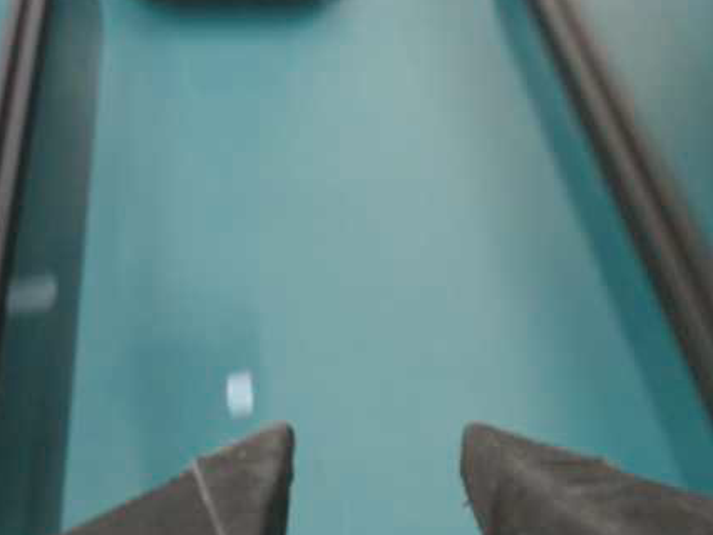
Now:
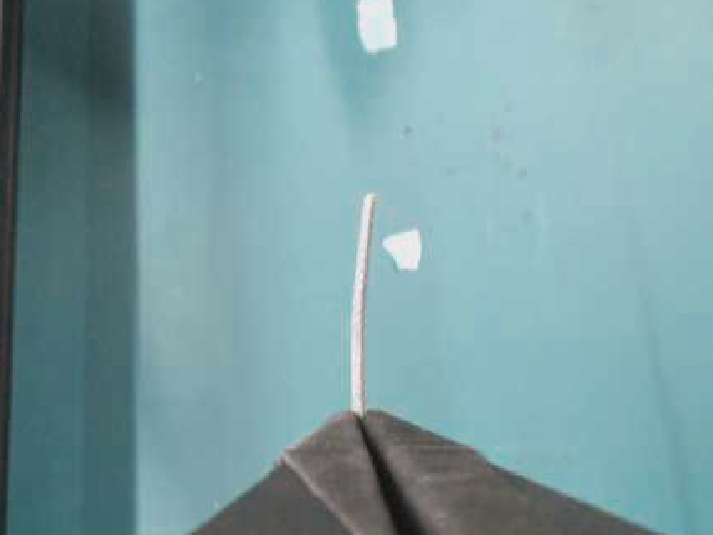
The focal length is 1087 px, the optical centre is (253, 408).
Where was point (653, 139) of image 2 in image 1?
[424, 475]
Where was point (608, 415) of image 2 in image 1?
out of view
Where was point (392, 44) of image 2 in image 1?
[250, 406]
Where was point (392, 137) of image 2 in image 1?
hidden
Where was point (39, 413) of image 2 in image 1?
out of view
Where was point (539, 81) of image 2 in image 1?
[349, 435]
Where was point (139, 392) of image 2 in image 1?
out of view
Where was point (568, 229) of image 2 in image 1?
[365, 531]
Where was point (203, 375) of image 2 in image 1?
out of view
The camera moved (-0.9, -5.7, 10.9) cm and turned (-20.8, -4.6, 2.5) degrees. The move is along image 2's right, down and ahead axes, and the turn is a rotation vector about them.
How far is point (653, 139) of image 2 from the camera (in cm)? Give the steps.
In image 1: (424, 475)
Lens distortion: small
Without the rotation = (424, 475) rotated by (20.8, 4.6, -2.5) degrees = (520, 57)
Shift in x = 520 - 653 = -133 px
Pixels from centre = 520 - 253 = 267 px
Depth = (focal length * move right - pixels from centre * move ahead) / shift = (1087 * (-0.9) - 267 * 10.9) / (-133) = (-978.3 - 2910.3) / (-133) = -3888.6 / (-133) = 29.2 cm
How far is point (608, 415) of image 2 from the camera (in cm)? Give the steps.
In image 1: out of view, so can't triangulate
Depth ~ 27.0 cm
